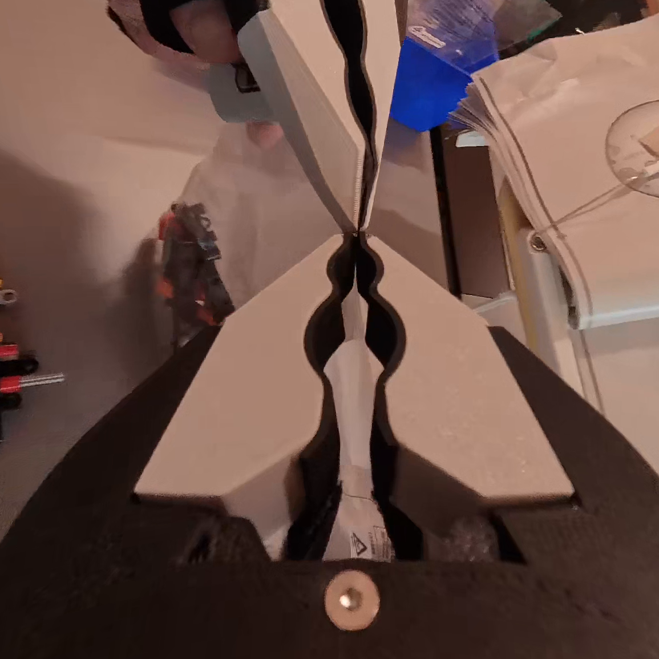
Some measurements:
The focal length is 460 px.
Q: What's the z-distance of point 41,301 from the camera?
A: It's roughly 27.6 cm from the lens.
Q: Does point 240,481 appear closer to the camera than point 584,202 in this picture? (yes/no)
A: Yes
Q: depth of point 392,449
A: Point 392,449 sits about 7.3 cm away.
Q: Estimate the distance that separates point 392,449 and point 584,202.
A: Just about 25.6 cm.
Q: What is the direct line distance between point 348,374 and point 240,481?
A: Roughly 31.2 cm in a straight line.
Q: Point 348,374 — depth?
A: It's about 37.9 cm away.
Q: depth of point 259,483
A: It's 6.9 cm away.
